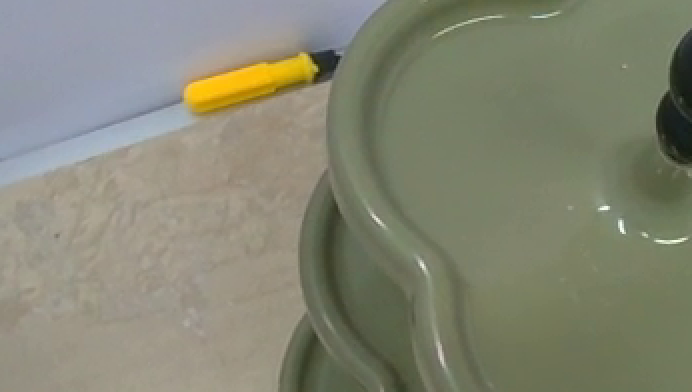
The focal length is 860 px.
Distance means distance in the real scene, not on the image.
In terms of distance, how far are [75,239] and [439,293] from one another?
0.342 metres

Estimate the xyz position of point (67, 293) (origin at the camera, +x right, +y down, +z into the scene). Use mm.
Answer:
(-155, 57, 517)

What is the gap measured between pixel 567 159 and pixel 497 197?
0.027 m

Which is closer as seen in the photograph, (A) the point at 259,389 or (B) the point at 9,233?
(A) the point at 259,389

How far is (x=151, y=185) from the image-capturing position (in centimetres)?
54.4

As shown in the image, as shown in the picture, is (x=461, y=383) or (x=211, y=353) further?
(x=211, y=353)

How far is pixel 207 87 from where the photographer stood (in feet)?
1.879

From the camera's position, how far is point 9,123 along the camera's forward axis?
1.817 feet

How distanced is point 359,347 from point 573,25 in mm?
151

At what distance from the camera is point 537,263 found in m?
0.250

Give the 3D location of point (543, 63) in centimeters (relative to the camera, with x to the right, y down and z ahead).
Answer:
(6.4, -4.3, 27.6)

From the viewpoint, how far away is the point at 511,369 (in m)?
0.235

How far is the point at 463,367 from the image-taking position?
23.2cm

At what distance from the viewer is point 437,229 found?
252 millimetres

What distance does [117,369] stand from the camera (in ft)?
1.625

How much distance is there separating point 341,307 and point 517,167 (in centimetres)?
12.2

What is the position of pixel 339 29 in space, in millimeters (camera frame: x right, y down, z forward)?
(-1, -107, 585)

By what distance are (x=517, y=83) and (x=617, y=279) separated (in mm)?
70

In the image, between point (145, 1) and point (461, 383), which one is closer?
point (461, 383)

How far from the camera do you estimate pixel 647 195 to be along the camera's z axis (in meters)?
0.258

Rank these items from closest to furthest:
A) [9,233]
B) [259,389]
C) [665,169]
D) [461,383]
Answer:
[461,383] < [665,169] < [259,389] < [9,233]

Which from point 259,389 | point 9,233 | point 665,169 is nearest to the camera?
point 665,169

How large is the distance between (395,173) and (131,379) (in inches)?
11.45
